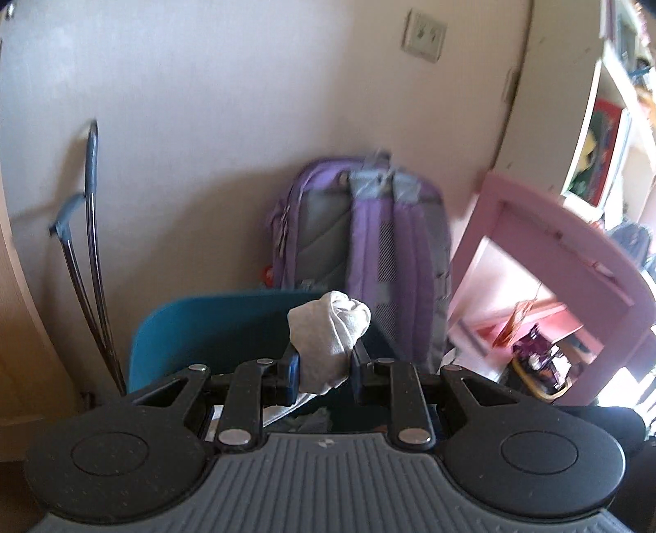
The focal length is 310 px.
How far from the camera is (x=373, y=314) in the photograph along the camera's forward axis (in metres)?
0.48

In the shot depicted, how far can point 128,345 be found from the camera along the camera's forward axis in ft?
1.88

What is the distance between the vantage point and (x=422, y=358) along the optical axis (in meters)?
0.50

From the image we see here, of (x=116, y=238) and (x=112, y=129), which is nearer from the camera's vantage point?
(x=112, y=129)

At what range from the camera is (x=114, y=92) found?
0.32 m

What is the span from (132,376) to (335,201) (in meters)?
0.37

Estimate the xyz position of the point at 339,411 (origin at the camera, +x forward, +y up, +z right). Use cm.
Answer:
(34.3, -16.7, 1.8)

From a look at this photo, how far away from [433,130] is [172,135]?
47.8cm

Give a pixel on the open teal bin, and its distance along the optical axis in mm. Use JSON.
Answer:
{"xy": [197, 328], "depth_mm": 287}

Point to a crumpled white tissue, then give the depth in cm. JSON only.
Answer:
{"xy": [328, 336], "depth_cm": 12.9}

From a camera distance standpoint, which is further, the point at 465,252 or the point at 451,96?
the point at 465,252

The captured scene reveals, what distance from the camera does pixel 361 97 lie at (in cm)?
46.2

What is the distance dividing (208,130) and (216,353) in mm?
328

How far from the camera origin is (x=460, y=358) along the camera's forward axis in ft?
2.62

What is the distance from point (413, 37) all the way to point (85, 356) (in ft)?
3.15

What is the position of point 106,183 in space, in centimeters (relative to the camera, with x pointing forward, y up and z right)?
(38.8, 14.4, -35.2)

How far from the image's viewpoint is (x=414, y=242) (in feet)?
1.62

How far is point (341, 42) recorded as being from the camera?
1.292 feet

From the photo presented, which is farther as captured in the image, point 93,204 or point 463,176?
point 463,176
